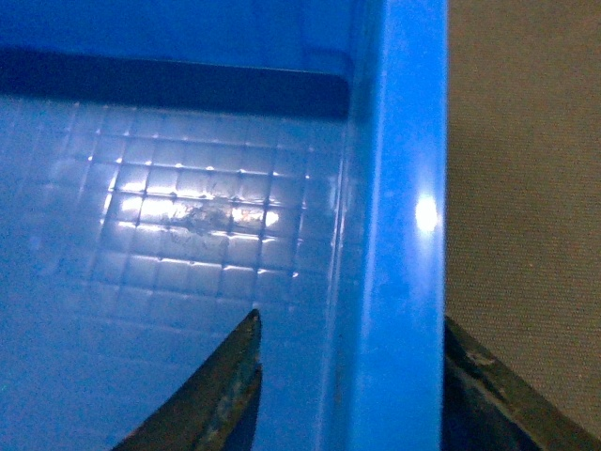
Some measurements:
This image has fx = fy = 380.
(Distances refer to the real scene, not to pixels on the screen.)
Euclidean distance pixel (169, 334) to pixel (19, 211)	13.1 cm
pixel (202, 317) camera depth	21.4 cm
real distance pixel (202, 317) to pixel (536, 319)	19.3 cm
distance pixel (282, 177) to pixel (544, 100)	19.9 cm
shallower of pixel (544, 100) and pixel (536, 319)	pixel (536, 319)
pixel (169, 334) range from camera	21.3 cm
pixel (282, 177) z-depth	24.2 cm
